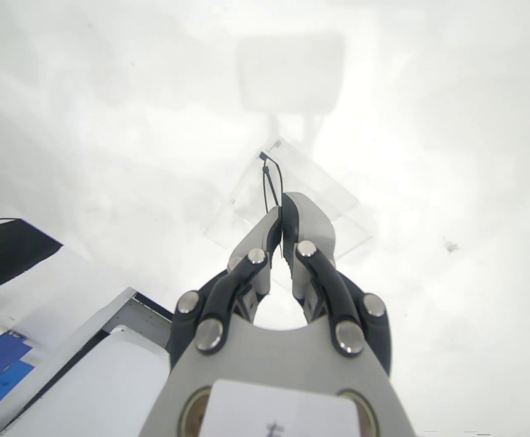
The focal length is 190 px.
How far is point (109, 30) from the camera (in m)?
0.127
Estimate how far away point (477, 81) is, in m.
0.106
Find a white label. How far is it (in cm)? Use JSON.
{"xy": [240, 409], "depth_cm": 4.6}
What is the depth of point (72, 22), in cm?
12.8
